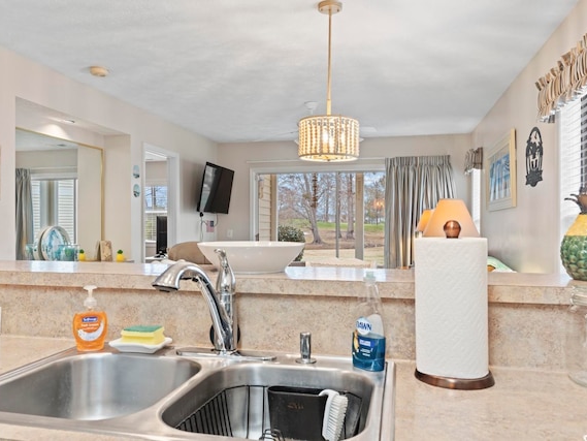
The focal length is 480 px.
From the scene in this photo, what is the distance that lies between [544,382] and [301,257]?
21.9ft

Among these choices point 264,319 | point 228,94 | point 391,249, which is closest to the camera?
point 264,319

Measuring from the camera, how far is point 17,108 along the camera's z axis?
357 centimetres

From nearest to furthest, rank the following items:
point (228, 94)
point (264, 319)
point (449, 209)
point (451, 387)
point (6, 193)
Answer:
point (451, 387) < point (264, 319) < point (449, 209) < point (6, 193) < point (228, 94)

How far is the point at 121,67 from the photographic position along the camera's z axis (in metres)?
3.64

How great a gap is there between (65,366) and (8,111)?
280 centimetres

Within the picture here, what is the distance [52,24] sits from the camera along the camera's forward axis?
9.37 feet

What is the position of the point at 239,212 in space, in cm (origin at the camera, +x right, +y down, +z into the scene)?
(-79, -12, 707)

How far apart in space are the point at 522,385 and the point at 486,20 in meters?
2.52

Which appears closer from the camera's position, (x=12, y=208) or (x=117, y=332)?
(x=117, y=332)

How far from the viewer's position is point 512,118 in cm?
404

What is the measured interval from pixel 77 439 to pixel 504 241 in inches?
168

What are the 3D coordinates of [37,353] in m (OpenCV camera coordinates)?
(-0.63, 0.33, 1.17)

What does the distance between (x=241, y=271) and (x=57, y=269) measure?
56cm

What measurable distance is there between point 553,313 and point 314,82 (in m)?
3.30

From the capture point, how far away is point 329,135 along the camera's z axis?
9.78ft

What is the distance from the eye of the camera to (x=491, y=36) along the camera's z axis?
10.2ft

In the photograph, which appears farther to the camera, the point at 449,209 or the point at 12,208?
the point at 12,208

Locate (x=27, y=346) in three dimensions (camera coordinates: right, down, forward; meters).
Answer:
(-0.69, 0.33, 1.23)

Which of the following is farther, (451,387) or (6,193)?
(6,193)

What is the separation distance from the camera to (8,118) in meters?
3.26

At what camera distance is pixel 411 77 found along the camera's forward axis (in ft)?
12.9

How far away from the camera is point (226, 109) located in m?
4.99
